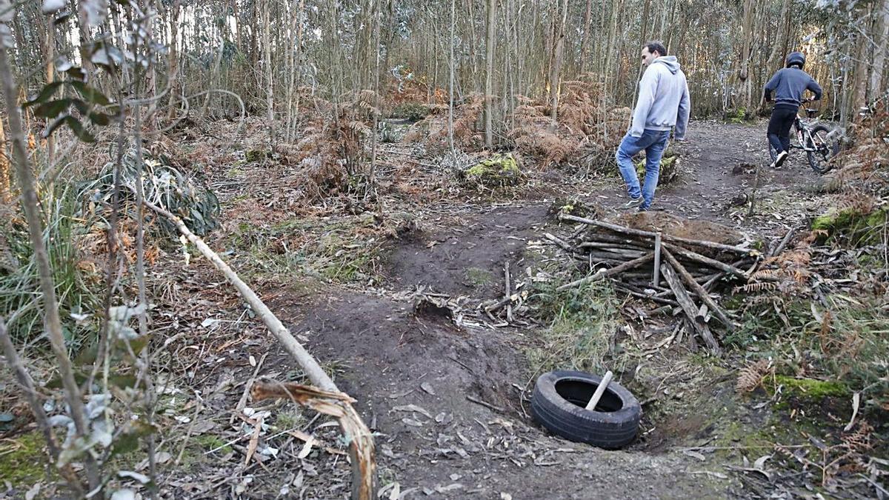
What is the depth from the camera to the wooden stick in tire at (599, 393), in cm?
374.4
